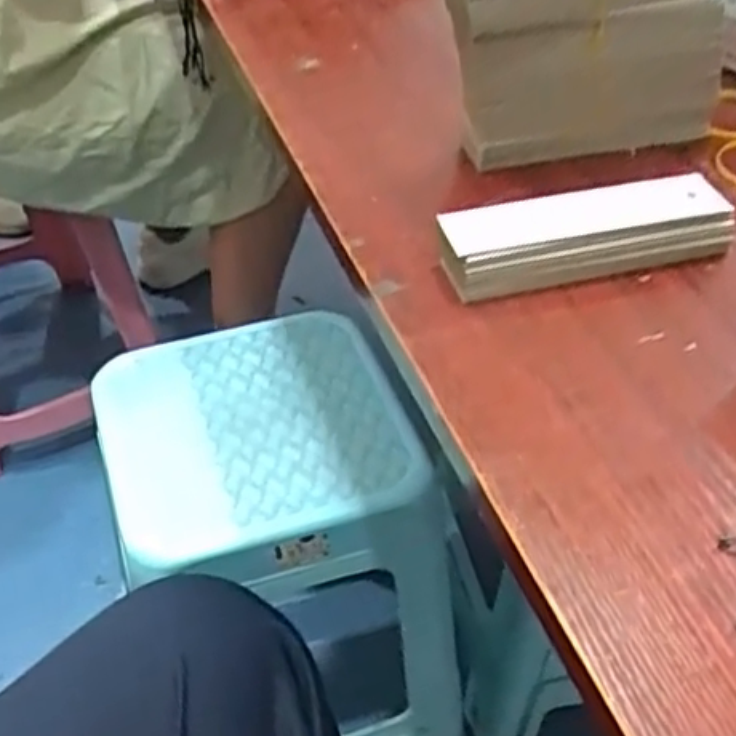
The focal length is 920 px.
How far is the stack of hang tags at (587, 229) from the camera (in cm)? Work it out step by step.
Opposite edges: (442, 261), (734, 208)
Real span ≈ 12.9 cm
Span in pixels = √((734 − 442)² + (261 − 208)²) = 297 px
Depth = focal length × real span / span in pixels = 920 × 12.9 / 297 = 40.0 cm
